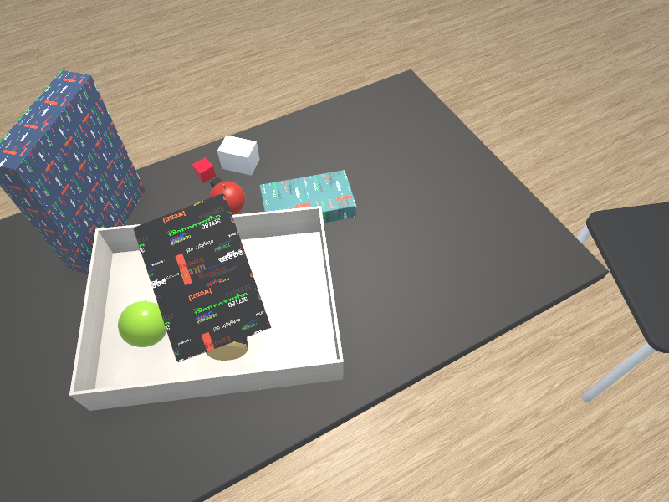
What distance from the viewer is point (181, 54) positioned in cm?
266.0

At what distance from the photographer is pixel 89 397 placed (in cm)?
76.8

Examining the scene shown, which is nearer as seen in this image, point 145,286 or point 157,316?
point 157,316

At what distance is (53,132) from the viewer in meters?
0.77

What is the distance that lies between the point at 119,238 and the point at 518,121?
1984 millimetres

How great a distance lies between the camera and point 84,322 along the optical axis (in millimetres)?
818

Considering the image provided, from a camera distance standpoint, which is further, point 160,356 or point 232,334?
point 160,356

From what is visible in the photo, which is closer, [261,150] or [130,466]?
[130,466]

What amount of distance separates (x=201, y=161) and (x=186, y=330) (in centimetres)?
40.9

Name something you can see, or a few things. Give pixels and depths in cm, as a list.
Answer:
- box [69, 168]: 82.4 cm
- cube [204, 170]: 105.1 cm

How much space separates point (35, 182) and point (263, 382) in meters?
0.45

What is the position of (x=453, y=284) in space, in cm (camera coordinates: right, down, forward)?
(21.5, 6.1, 93.7)

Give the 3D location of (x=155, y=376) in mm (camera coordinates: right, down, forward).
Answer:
(-289, 202, 841)

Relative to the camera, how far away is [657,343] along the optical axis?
4.220ft

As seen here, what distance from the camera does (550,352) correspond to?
1759 mm

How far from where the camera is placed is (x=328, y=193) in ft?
3.31

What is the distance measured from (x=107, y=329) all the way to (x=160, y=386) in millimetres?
191

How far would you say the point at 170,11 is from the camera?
9.431ft
